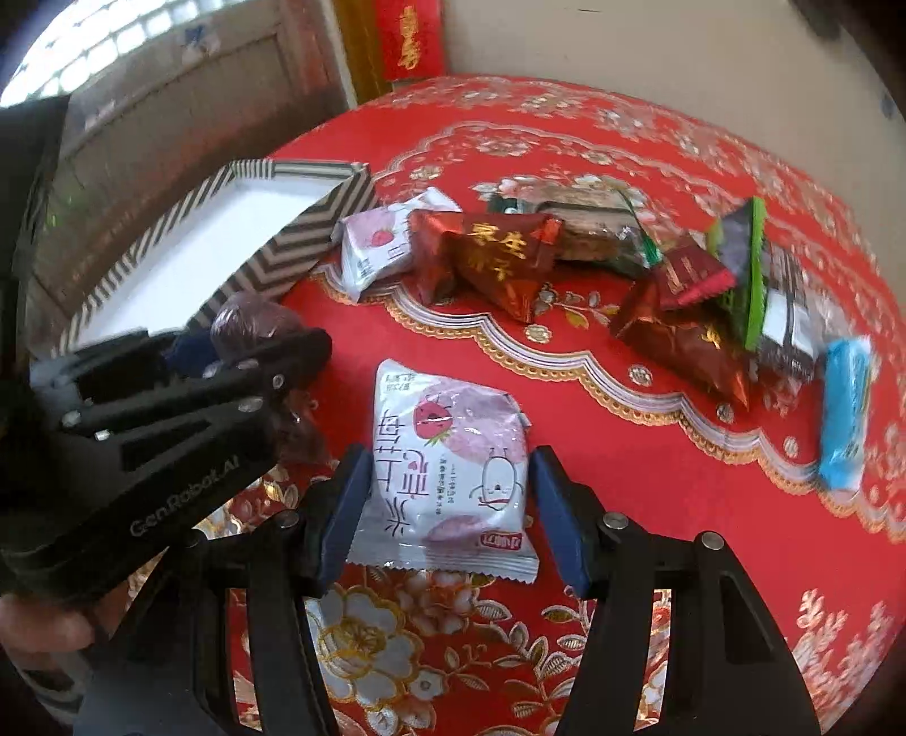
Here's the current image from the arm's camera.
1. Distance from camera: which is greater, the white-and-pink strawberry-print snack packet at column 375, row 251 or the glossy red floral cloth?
My answer is the white-and-pink strawberry-print snack packet.
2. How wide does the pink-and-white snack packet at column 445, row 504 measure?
I'd estimate 0.051 m.
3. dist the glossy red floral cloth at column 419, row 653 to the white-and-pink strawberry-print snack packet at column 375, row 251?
Estimated: 0.184 m.
